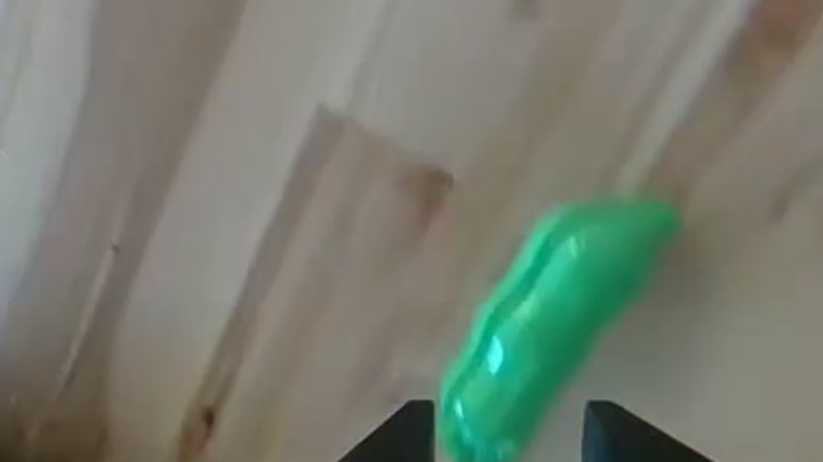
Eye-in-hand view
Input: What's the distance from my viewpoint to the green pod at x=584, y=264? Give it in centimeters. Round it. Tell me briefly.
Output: From where the picture was taken, the green pod at x=584, y=264 is about 17cm away.
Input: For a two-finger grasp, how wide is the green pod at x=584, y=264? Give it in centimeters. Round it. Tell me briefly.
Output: The span of the green pod at x=584, y=264 from edge to edge is 3cm.
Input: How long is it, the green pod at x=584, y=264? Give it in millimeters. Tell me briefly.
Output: Physically, the green pod at x=584, y=264 is about 84mm in length.
